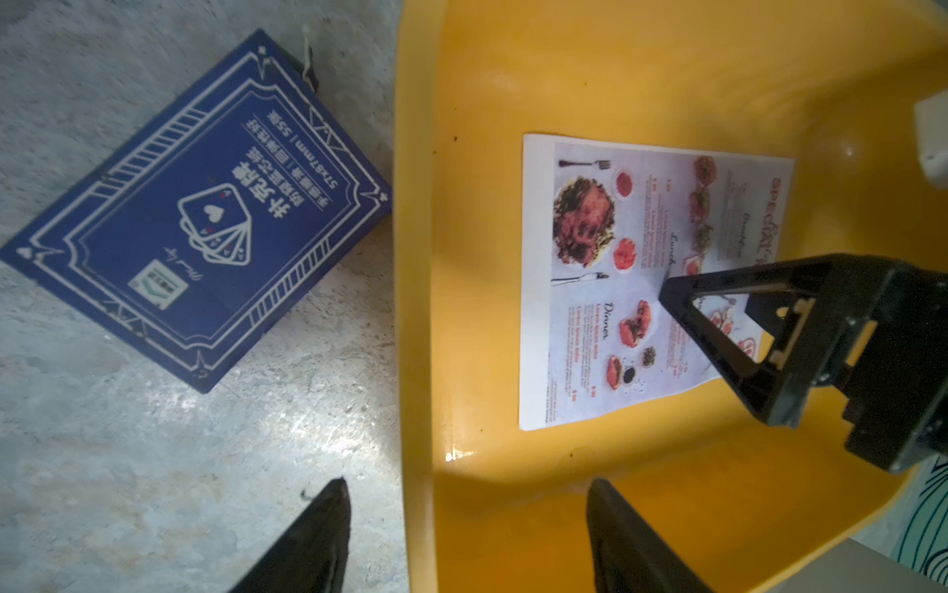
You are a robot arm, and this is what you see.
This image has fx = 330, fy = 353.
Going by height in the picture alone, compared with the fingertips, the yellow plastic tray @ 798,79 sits higher.
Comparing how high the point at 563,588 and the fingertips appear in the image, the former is lower.
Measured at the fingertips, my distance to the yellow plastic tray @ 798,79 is 9.7in.
